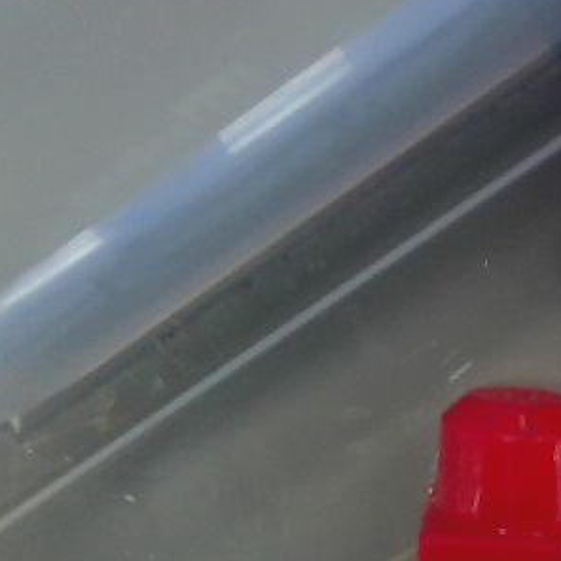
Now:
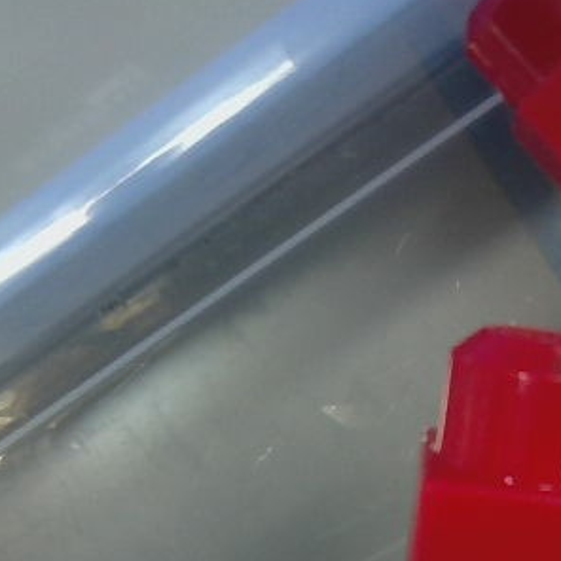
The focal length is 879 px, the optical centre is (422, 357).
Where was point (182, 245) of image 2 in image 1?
[256, 263]
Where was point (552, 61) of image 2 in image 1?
out of view
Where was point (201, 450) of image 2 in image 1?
[276, 502]
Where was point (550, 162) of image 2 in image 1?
out of view
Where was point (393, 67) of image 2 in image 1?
[521, 49]
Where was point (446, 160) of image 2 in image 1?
out of view
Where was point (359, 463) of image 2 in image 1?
hidden
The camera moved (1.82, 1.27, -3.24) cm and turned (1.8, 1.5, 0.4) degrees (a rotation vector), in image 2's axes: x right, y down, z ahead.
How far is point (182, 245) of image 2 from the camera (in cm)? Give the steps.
In image 1: (256, 263)
Lens distortion: small
With the camera's turn undone = (256, 263) rotated by (-1.8, -1.5, -0.4) degrees = (232, 292)
Shift in x = 232 - 182 = 50 px
Pixels from centre = 232 - 422 = -190 px
Depth = (focal length * move right - pixels from centre * move ahead) / shift = (879 * 1.82 - (-190) * (-3.24)) / 50 = (1599.78 - 615.6) / 50 = 984.18 / 50 = 19.7 cm
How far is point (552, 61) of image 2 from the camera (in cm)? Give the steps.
In image 1: out of view, so can't triangulate
Depth by eye: about 16.0 cm
